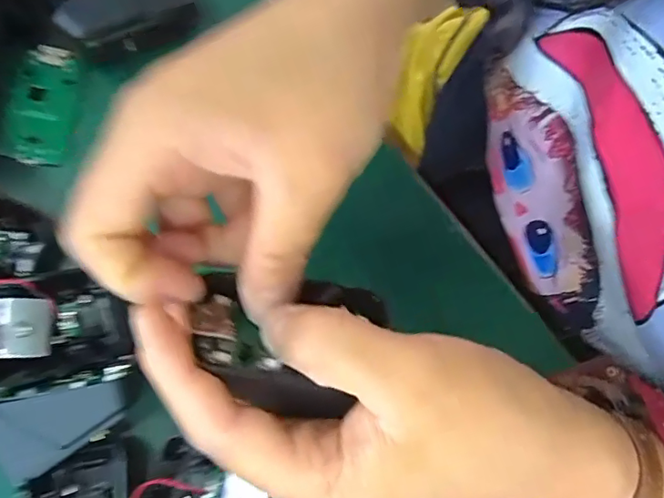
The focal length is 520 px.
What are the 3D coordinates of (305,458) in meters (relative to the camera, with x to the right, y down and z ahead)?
(-0.008, 0.059, 0.146)

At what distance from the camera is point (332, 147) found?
152mm

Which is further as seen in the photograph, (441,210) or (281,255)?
(441,210)

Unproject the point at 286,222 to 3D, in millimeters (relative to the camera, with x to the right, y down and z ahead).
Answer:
(-14, -8, 156)

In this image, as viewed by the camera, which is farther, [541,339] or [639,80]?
[541,339]

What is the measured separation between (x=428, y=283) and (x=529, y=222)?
6.1 cm

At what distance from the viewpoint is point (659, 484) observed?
0.163m

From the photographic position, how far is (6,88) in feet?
0.884

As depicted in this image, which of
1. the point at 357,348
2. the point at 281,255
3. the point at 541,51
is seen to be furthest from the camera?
the point at 541,51

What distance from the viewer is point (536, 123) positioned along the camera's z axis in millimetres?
246

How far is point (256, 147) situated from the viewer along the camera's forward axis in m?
0.147

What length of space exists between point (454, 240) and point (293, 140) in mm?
152

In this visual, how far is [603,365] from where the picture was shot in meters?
0.210

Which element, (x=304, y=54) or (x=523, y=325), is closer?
(x=304, y=54)

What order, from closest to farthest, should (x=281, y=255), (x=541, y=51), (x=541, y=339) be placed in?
1. (x=281, y=255)
2. (x=541, y=51)
3. (x=541, y=339)

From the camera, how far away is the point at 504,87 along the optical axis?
10.26 inches

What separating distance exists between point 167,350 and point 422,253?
166 mm

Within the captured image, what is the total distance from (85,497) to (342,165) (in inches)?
7.55

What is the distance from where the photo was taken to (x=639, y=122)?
19.1cm

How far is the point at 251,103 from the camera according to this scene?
14.3cm

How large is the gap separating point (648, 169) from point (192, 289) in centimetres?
16.4

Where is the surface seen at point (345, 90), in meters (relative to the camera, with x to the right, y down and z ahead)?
(0.004, -0.045, 0.151)

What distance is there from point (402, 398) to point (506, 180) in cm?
18.0
